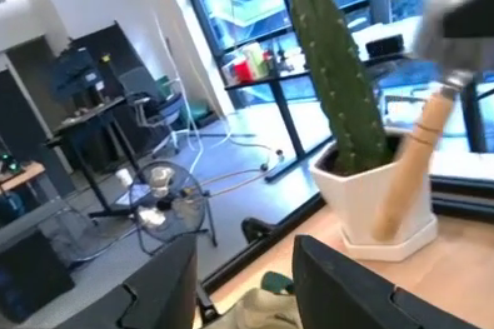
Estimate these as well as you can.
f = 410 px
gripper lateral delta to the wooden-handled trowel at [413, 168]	0.106 meters right
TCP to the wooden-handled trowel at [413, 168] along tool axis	0.119 meters
